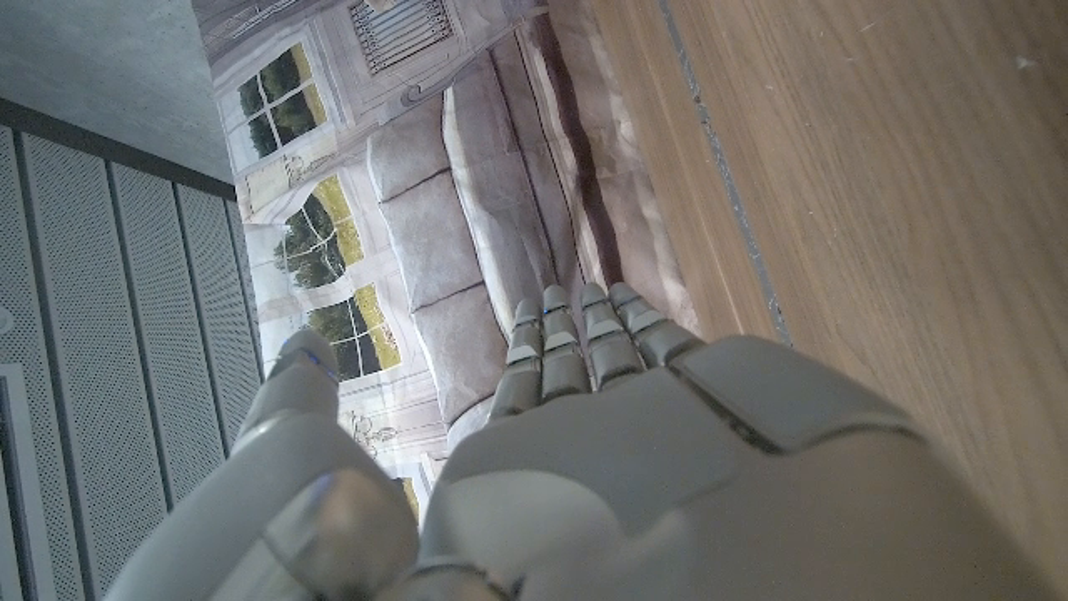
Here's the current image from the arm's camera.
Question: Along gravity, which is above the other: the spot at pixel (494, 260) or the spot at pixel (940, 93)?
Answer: spot at pixel (494, 260)

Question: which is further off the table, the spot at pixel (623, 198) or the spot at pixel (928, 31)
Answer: spot at pixel (623, 198)

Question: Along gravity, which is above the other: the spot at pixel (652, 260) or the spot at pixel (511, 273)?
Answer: spot at pixel (511, 273)

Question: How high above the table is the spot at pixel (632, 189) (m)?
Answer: 0.031

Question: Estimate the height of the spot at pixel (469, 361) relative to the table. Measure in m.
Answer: 0.366

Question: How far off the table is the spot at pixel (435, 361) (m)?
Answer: 0.427

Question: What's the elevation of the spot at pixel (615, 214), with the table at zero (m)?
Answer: 0.070

